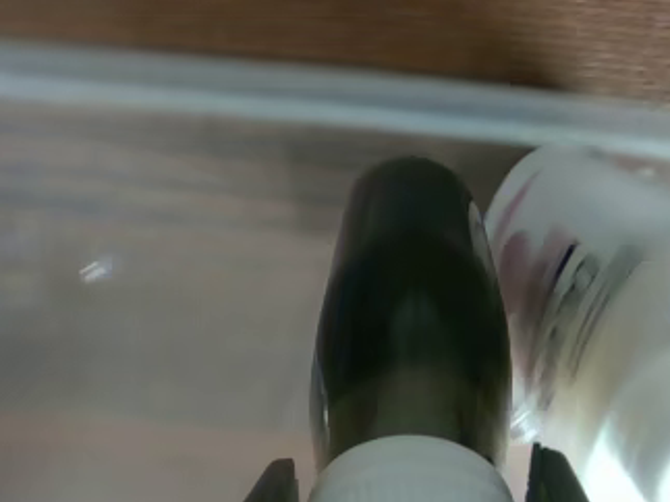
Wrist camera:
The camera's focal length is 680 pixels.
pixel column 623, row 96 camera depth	18.9 centimetres
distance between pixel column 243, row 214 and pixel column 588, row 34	11.2 centimetres
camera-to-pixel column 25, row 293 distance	21.8 centimetres
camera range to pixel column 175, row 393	22.7 centimetres
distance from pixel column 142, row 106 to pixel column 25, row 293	7.2 centimetres
